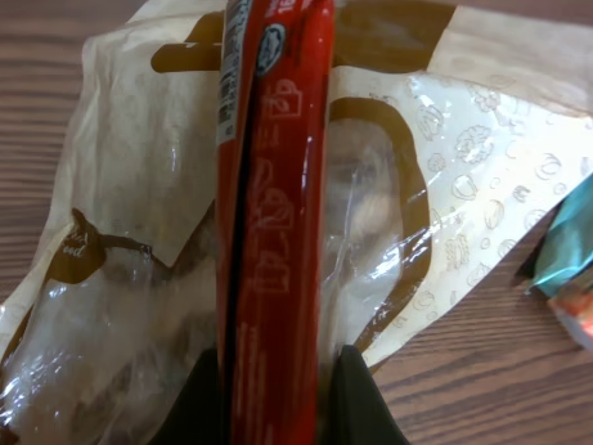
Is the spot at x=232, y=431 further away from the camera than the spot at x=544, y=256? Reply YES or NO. NO
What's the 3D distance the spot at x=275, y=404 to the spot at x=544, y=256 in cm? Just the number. 20.0
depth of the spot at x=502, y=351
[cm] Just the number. 22.9
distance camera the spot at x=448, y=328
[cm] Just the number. 22.0
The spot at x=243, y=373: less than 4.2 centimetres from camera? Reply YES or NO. NO
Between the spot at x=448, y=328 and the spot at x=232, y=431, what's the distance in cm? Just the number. 18.2
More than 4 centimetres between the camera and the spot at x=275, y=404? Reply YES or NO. YES
